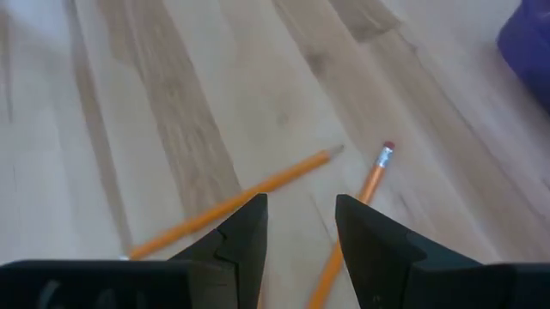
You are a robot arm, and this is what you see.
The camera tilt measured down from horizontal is 71 deg.
